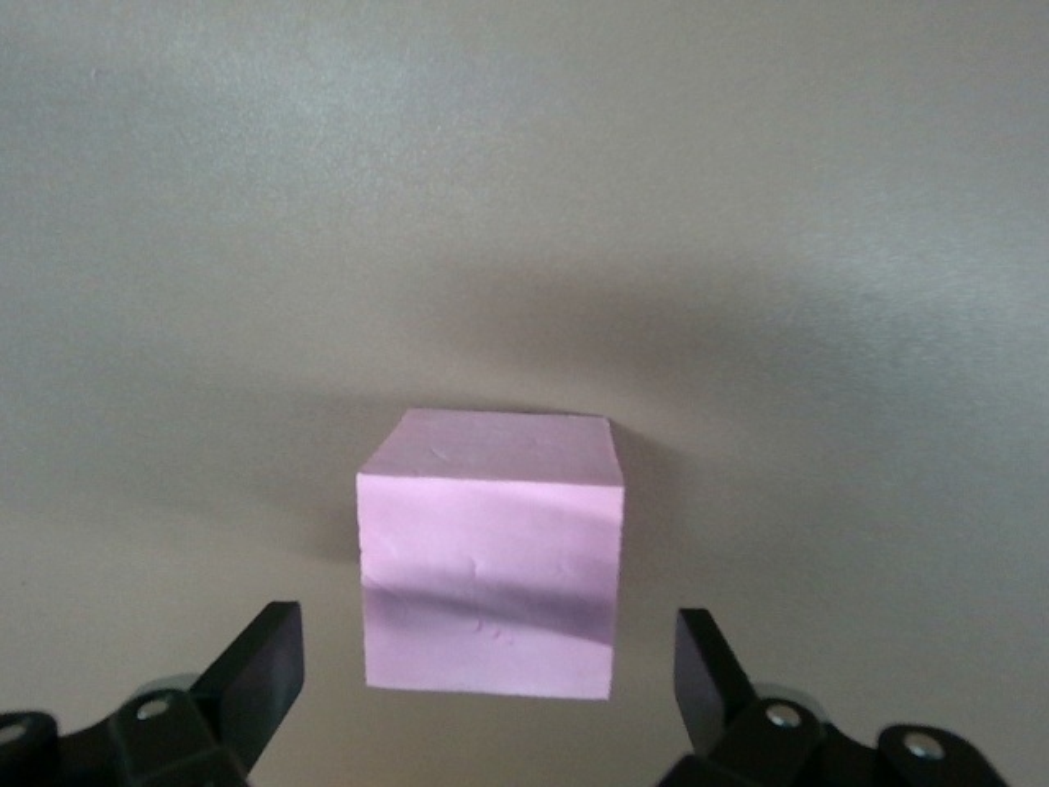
In this image, is the pink block narrower than 4 inches? -> yes
What depth does the camera see the pink block at (inches)? -> about 6.0 inches
